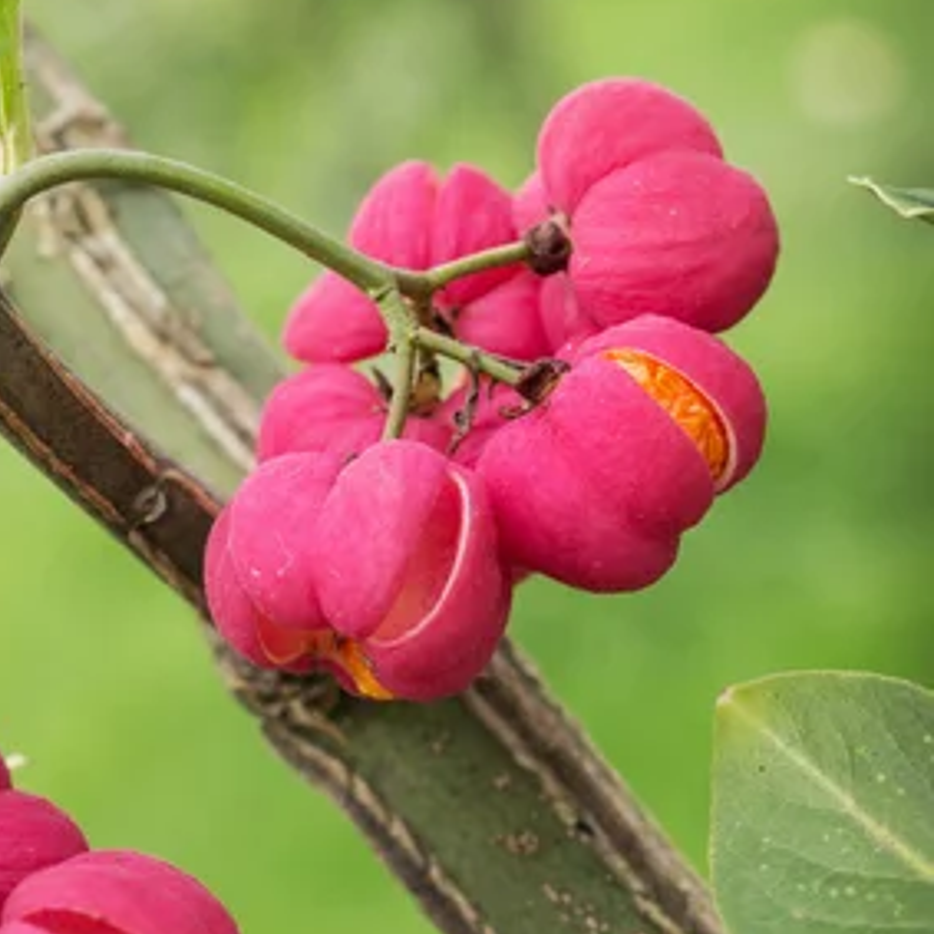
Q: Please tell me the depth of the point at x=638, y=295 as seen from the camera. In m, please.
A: 0.158m
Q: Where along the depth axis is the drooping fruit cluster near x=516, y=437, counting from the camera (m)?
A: 0.154m
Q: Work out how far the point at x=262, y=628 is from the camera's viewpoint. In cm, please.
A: 15.8cm
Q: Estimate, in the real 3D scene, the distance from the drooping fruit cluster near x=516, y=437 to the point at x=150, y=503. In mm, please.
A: 17mm
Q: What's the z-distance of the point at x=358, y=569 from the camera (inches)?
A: 5.9in
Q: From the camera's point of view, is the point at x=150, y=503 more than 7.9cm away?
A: Yes
